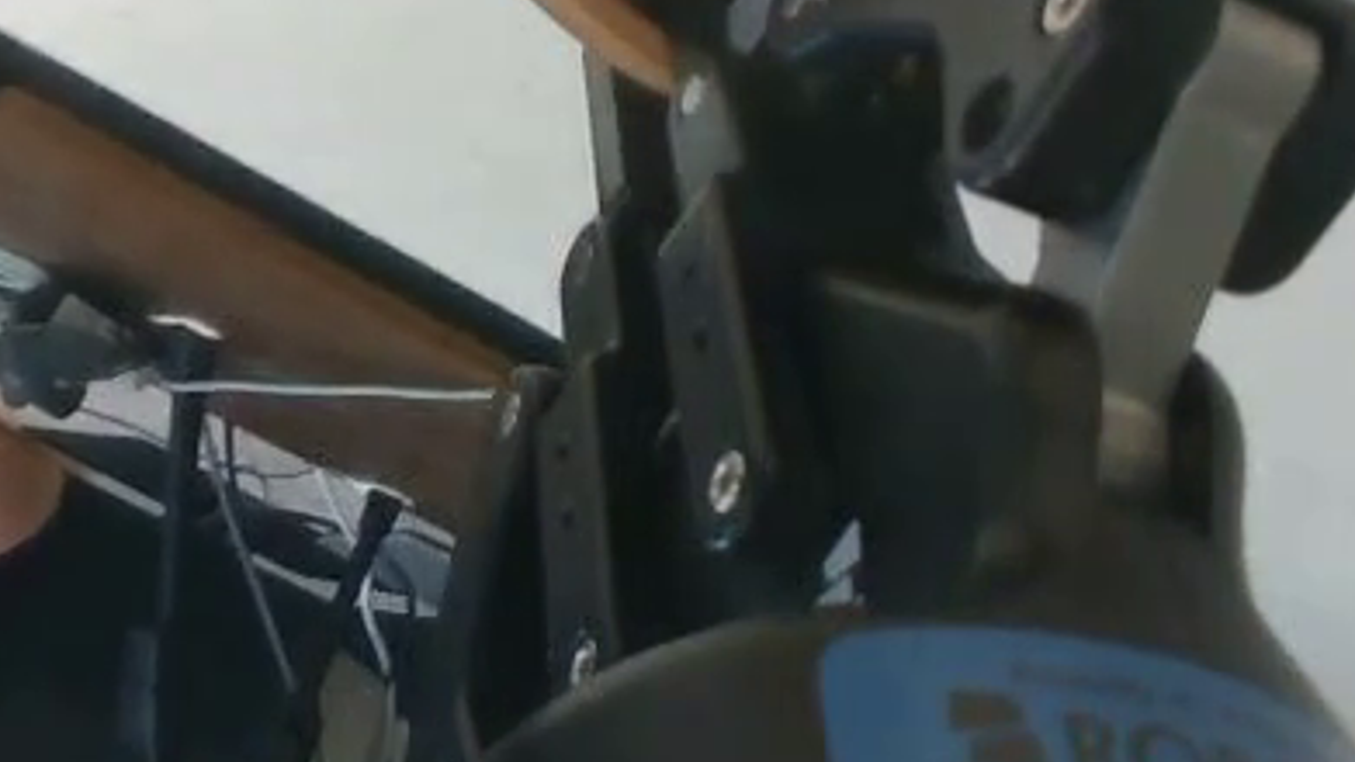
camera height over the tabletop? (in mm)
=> ~208 mm.
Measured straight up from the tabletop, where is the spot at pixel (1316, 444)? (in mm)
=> ~0 mm.
